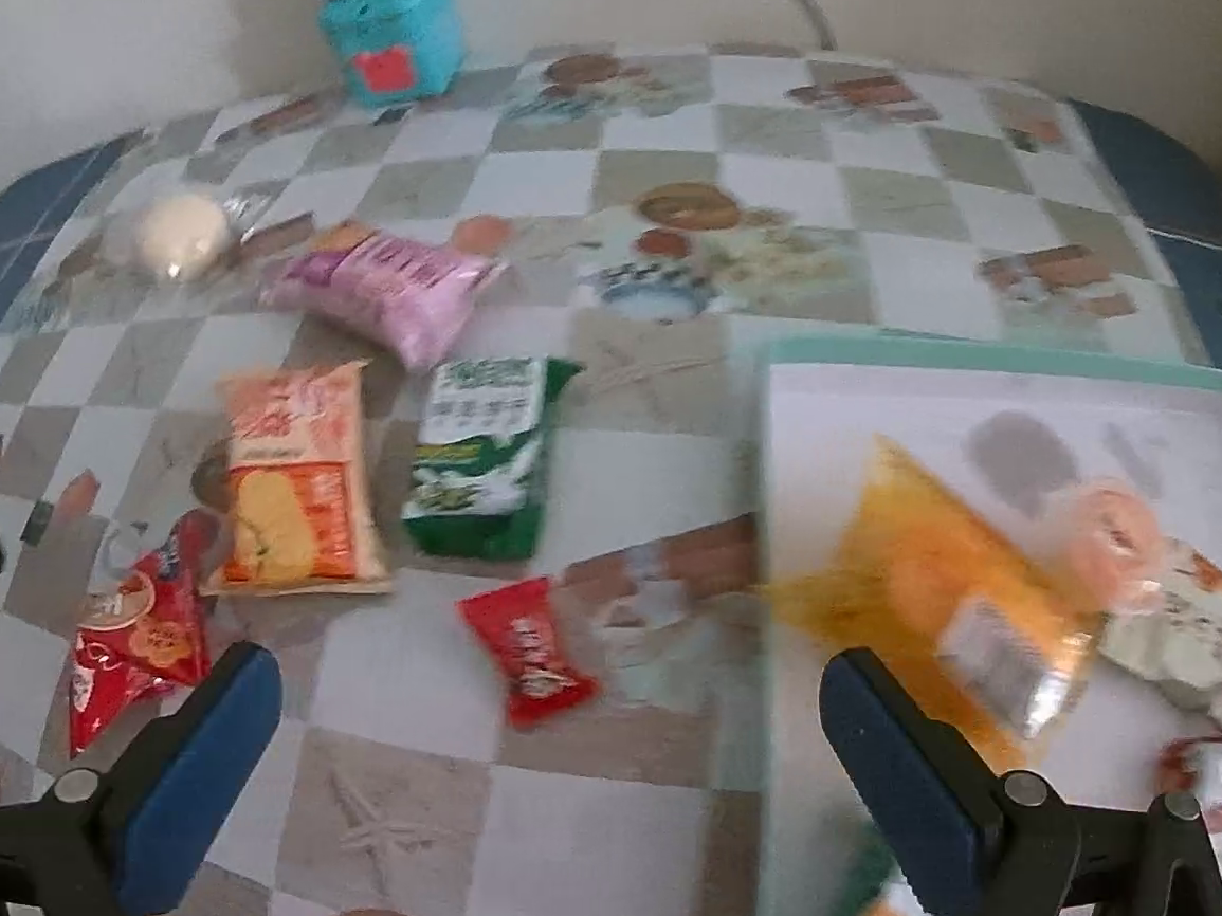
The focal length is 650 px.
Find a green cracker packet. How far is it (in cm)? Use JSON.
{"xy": [482, 443], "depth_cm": 21.7}
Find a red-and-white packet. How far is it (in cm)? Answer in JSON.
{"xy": [512, 620], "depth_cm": 19.0}
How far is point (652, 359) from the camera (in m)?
0.257
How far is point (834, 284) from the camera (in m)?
0.264
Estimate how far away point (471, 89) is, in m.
0.403
